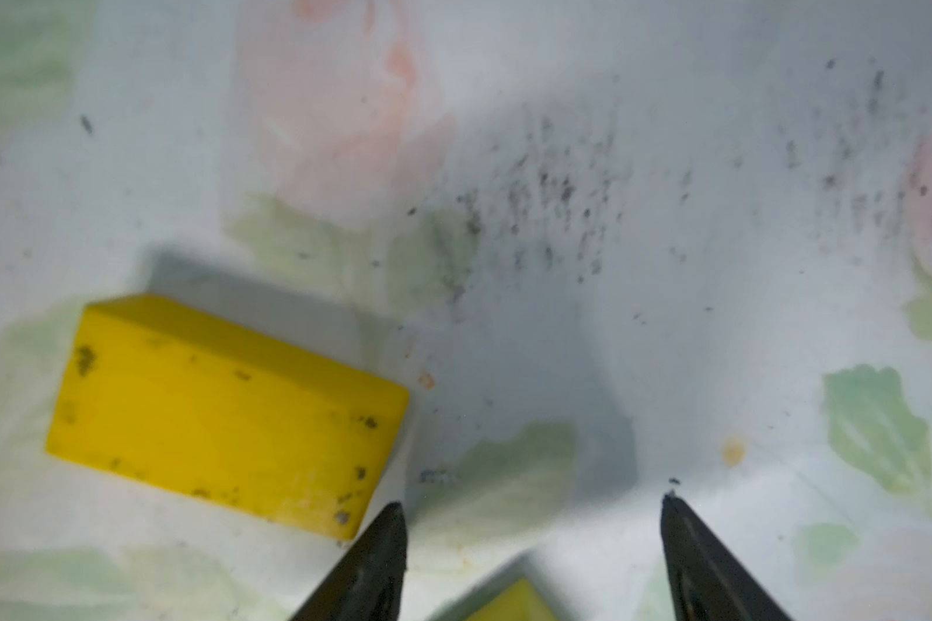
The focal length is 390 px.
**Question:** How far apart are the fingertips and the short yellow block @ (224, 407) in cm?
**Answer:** The gap from the gripper tips to the short yellow block @ (224, 407) is around 6.7 cm.

